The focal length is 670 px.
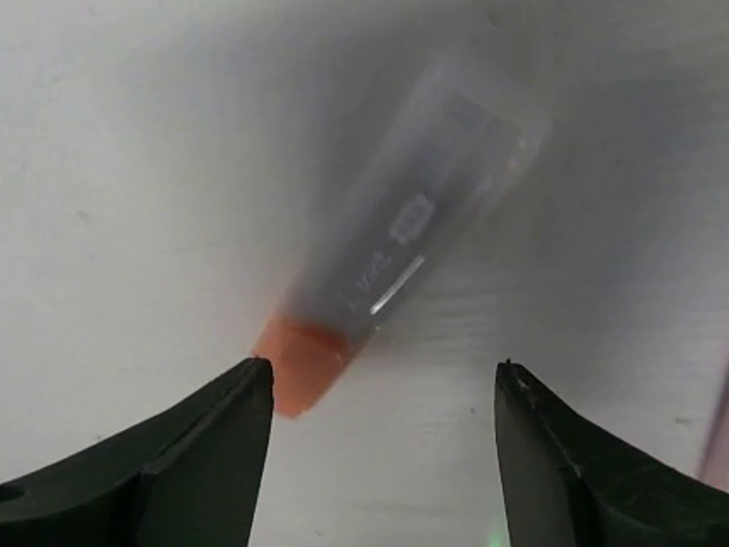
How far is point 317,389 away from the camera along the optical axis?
0.175 m

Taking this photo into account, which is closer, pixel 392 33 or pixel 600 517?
pixel 600 517

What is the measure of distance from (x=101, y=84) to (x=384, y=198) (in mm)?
60

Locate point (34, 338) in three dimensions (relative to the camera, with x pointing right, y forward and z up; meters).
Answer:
(-0.109, 0.226, -0.022)

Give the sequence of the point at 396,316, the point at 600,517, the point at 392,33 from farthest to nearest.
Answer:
the point at 396,316 → the point at 392,33 → the point at 600,517

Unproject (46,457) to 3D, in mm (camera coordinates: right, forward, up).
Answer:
(-148, 317, -86)

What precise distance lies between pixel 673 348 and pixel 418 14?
9.4 centimetres

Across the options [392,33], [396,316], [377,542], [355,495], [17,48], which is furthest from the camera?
[377,542]

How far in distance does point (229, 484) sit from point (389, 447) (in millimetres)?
110

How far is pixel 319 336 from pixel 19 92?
0.267 ft

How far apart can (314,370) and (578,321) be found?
65 mm

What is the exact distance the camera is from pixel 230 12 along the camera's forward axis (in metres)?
0.115

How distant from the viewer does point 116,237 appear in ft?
0.564

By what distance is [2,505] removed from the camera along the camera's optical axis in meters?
0.070

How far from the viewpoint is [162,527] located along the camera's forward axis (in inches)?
3.38

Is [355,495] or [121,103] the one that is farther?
[355,495]

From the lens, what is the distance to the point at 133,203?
16.0 cm

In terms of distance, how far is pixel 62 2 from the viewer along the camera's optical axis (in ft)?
0.405

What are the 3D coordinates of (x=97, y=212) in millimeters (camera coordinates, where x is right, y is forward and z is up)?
(-64, 166, 15)

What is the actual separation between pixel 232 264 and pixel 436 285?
0.051 m

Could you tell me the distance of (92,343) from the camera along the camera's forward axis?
0.218 meters

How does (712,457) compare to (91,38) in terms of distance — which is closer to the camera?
(91,38)

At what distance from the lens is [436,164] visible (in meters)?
0.125
